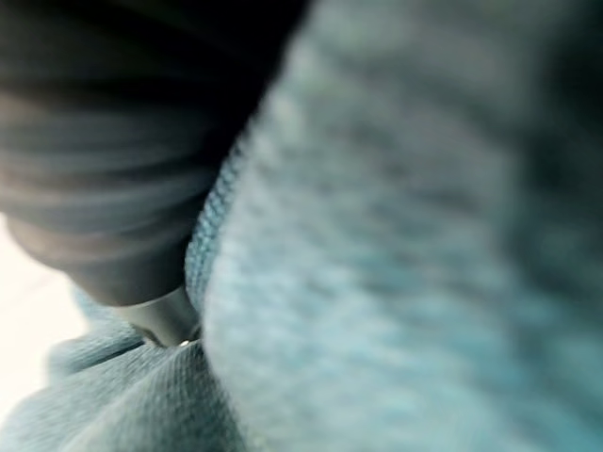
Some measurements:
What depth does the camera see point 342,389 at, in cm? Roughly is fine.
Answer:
4 centimetres
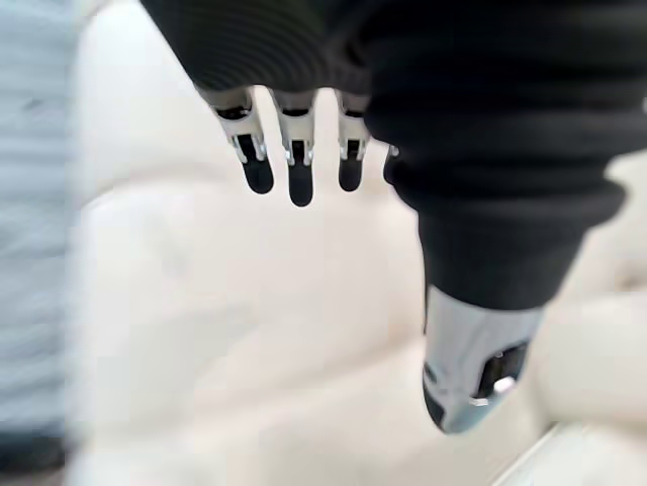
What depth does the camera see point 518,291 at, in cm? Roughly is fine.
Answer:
6 centimetres
